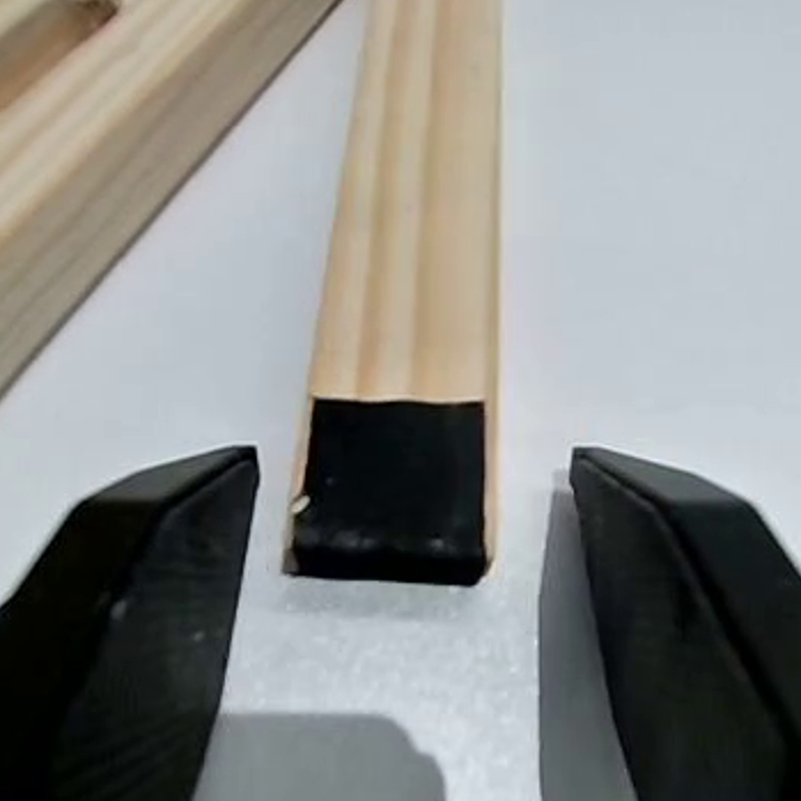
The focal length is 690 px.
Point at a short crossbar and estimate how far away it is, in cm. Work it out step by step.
Position in the image: (411, 223)
Edges: (331, 242), (498, 258)
Size in the image = √((498 − 331)² + (258 − 242)²) = 168 px
Actual size ≈ 2.8 cm
Depth = focal length × actual size / size in the image = 690 × 2.8 / 168 = 11.5 cm
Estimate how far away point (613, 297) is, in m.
0.12
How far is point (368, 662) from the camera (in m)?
0.09
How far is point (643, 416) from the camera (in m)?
0.11
